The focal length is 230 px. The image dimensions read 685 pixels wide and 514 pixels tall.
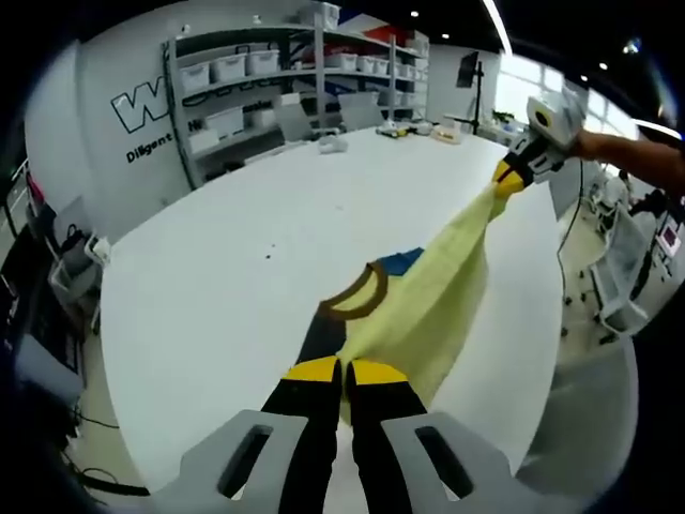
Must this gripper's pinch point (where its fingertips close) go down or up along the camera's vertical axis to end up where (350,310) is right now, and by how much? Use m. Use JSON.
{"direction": "down", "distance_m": 0.033}

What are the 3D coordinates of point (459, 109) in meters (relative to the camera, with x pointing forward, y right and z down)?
(3.801, 2.490, -3.242)

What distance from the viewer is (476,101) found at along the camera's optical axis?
4.874ft

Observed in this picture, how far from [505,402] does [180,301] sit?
23.42 inches

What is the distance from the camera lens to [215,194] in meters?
0.695

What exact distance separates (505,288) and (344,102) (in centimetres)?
241.6

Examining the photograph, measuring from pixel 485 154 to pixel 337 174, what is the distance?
937 millimetres

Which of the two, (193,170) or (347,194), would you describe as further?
(193,170)

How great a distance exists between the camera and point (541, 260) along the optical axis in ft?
1.388

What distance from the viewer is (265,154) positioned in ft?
3.492

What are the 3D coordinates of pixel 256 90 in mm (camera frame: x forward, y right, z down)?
(1971, -1054, -1932)

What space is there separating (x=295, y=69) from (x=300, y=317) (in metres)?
2.567

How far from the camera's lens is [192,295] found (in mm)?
374

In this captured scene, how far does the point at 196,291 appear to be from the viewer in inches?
14.98

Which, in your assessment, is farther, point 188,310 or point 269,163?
point 269,163

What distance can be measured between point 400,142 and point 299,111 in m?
1.429

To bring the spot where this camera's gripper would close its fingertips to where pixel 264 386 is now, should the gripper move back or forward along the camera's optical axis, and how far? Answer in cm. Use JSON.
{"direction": "forward", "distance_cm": 13.8}

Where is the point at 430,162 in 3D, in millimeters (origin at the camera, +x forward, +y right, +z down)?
(862, 356, -401)

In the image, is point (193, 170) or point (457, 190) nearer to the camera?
point (457, 190)

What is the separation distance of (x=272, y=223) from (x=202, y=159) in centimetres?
206.9

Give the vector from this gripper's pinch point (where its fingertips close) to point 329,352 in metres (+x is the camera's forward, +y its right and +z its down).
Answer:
(0.174, -0.022, 0.084)

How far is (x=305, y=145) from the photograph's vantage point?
1067 millimetres

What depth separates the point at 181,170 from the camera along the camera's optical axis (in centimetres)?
178.2

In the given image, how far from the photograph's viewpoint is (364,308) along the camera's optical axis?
353mm

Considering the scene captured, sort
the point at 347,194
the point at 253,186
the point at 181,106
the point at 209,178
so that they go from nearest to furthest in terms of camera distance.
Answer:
the point at 347,194
the point at 253,186
the point at 181,106
the point at 209,178

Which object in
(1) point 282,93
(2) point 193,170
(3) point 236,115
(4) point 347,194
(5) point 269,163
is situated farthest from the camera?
(1) point 282,93

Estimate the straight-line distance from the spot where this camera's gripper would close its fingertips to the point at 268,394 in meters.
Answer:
0.215
